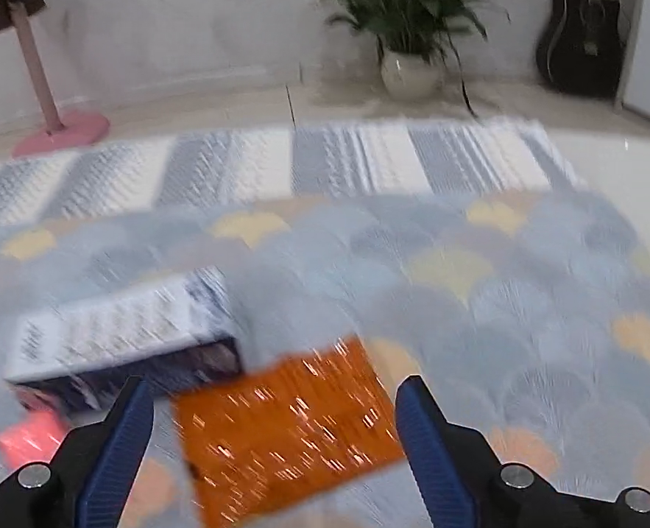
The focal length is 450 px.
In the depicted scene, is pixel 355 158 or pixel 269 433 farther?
pixel 355 158

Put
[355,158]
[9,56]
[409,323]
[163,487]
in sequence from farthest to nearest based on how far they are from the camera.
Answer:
1. [9,56]
2. [355,158]
3. [409,323]
4. [163,487]

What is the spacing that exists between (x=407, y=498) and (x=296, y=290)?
0.477 ft

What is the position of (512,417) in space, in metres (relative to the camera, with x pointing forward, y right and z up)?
(0.218, 0.101, -0.080)

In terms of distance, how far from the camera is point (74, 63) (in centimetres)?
135.4

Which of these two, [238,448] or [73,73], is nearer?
[238,448]

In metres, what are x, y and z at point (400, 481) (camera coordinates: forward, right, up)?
(0.200, 0.039, -0.105)

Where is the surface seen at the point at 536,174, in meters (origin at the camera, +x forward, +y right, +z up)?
(0.400, 0.205, 0.087)

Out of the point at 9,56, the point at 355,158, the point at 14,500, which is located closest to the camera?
the point at 14,500

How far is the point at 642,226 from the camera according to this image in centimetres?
34.6

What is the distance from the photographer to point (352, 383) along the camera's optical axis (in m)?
0.23

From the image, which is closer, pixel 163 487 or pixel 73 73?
pixel 163 487

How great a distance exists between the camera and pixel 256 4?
134.3cm

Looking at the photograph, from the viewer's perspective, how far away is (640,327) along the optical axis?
25.6 cm

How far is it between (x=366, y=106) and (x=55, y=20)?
3.735ft

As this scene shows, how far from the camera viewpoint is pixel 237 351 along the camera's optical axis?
22.5cm

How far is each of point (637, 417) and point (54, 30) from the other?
179.4cm

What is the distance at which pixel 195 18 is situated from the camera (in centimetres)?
134.2

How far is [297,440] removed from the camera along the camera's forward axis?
20.9cm

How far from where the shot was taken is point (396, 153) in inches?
16.83

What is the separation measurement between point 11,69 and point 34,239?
151.8 cm

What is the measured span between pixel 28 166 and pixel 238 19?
1.18m

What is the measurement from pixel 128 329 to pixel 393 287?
161 millimetres
